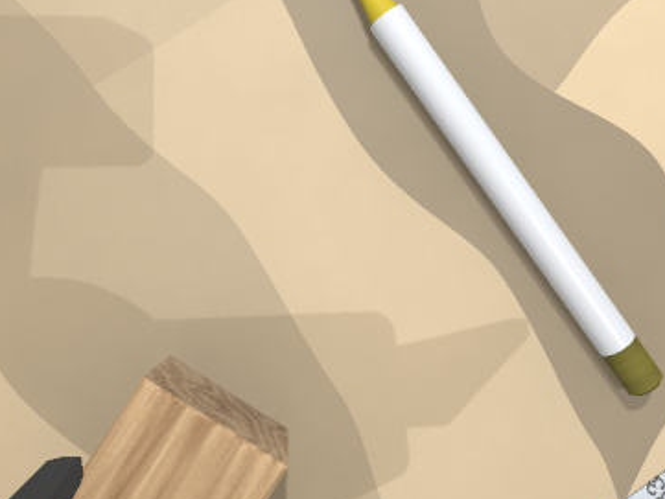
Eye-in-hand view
The straight-line distance between the cube at x=175, y=483 and the point at x=190, y=485 is 0.3 cm.
In camera coordinates, the cube at x=175, y=483 has a depth of 14.0 cm.
Comparing the point at x=221, y=378 with the point at x=190, y=485, the nearer to the camera is the point at x=190, y=485.
The camera sees the point at x=139, y=190 at a depth of 17.4 cm.
From the lens, the pen at x=505, y=186 is about 17.0 cm away.
As far as I can tell, the point at x=402, y=34 is 16.9 cm from the camera.
As the crow flies, the pen at x=505, y=186 to the point at x=221, y=378 is 8.4 cm.
